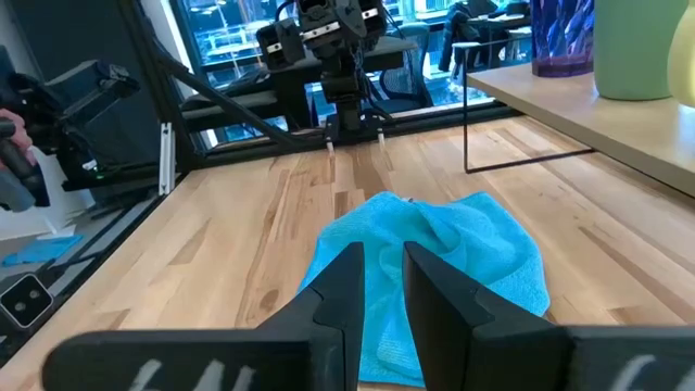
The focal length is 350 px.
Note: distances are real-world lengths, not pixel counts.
The vector from the spot at (249, 230) to the spot at (505, 216) has a length of 32.6 centimeters.
Of the spot at (249, 230) and the spot at (330, 105), the one farther from the camera is the spot at (330, 105).
A straight line from the spot at (494, 343) to the spot at (381, 331) would be 25.1 centimeters long.
The camera is separated from the spot at (283, 75) by 100.8 centimeters.
The extra depth of the spot at (319, 51) over the spot at (381, 331) is 24.8 centimeters.
From the camera's viewpoint, the closer of the spot at (505, 216) and the spot at (494, 343) is the spot at (494, 343).
Measured in 3D, the distance from the spot at (283, 75) to the spot at (319, 51) is 51.1 centimeters.
